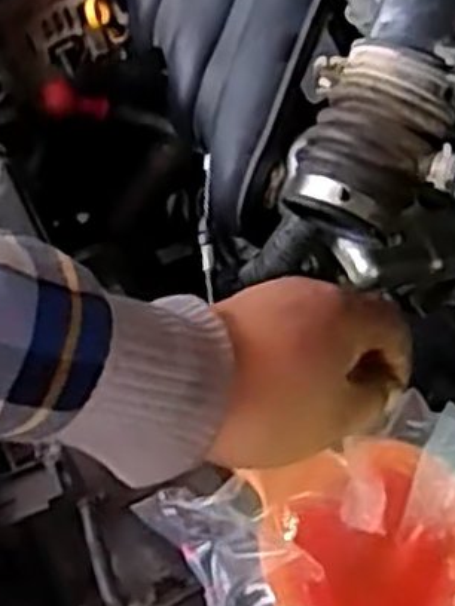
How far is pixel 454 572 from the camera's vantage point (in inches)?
19.59

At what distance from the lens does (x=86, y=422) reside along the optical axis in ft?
1.212

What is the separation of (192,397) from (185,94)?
40.1 centimetres

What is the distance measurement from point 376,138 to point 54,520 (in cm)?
30.5

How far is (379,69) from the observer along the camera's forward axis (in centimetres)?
55.6

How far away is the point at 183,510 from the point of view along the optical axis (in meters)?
0.487

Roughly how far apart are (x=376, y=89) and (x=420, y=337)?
0.248 metres

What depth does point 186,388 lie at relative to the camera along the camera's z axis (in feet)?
1.217

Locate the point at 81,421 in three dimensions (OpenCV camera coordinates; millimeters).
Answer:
(-53, 42, 368)

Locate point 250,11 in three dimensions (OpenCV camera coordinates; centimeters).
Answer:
(1.6, -20.7, 69.6)

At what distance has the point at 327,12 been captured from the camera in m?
0.663

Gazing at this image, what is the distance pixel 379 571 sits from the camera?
0.520 m

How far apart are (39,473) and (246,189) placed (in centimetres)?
23.5

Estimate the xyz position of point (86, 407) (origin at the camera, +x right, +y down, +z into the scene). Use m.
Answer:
(-0.050, 0.037, 0.361)

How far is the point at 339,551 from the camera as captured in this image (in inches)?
20.71

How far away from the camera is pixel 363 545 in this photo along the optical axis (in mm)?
522
